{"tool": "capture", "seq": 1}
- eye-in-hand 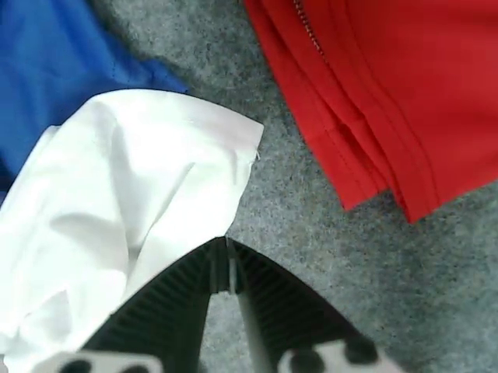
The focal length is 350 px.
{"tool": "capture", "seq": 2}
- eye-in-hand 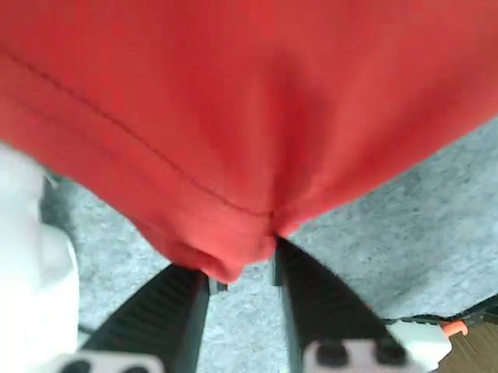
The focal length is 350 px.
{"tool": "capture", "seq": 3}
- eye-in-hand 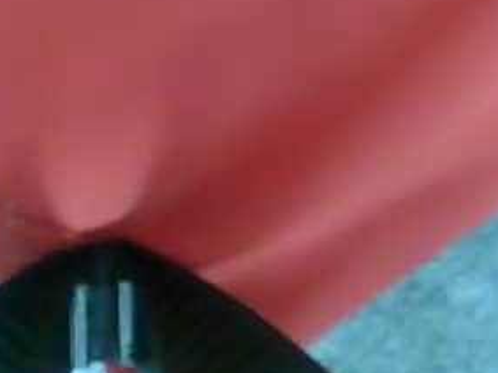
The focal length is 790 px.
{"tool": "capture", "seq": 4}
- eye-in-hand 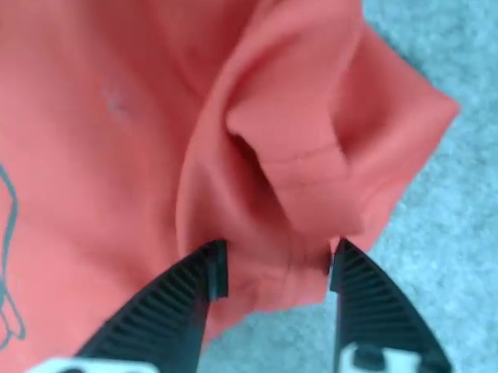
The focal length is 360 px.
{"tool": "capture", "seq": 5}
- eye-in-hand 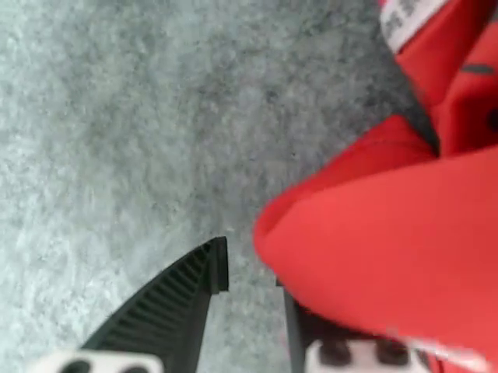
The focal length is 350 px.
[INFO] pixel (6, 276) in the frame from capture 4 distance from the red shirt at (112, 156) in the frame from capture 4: 68 mm
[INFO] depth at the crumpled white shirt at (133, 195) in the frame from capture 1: 168 mm
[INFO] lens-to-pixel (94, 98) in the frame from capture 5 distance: 132 mm
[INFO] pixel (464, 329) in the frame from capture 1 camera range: 226 mm
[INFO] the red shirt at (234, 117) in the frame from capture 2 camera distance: 94 mm
